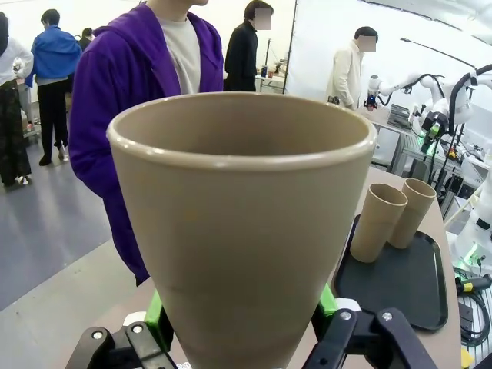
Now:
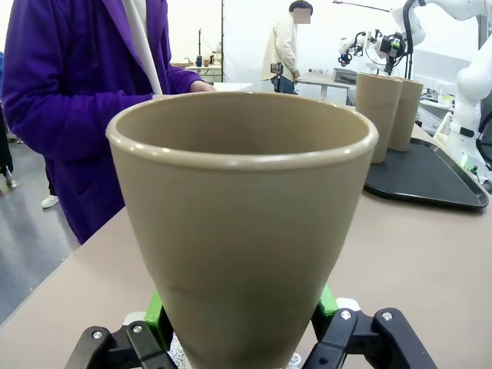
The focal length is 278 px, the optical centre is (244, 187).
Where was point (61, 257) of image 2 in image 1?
[99, 241]
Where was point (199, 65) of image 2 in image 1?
[263, 76]
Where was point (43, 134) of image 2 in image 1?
[102, 187]
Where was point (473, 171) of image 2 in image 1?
[479, 260]
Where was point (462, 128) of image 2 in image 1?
[479, 219]
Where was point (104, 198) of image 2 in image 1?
hidden
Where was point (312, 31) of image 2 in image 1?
[377, 60]
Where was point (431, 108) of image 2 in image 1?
[476, 167]
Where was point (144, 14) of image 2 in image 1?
[198, 83]
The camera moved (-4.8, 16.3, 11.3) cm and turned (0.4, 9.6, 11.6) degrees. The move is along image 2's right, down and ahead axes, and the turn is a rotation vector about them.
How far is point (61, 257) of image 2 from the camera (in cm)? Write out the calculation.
In image 1: (99, 241)
Lens distortion: too large to triangulate
Depth ≈ 132.2 cm
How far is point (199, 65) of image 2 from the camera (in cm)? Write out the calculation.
In image 1: (263, 76)
Lens distortion: too large to triangulate
Depth ≈ 357.5 cm
